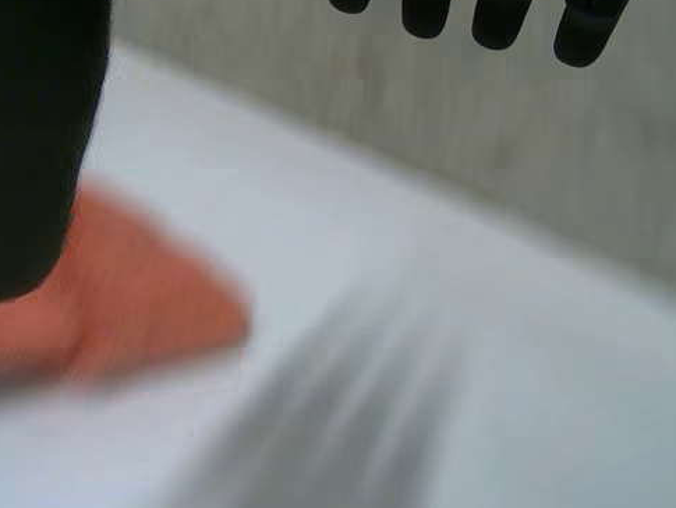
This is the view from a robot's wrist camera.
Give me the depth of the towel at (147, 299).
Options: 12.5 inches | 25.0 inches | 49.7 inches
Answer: 12.5 inches
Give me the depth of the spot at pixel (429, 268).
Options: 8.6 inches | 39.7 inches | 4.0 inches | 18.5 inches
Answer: 18.5 inches
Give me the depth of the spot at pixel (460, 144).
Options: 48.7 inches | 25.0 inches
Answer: 25.0 inches
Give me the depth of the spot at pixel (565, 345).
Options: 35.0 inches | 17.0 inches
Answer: 17.0 inches
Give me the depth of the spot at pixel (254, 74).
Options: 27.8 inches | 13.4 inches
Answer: 27.8 inches
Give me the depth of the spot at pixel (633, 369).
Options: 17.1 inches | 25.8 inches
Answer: 17.1 inches
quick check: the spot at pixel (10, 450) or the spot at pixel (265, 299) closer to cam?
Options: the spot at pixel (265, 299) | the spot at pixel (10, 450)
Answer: the spot at pixel (10, 450)
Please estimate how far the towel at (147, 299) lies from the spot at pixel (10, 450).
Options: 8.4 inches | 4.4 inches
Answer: 4.4 inches
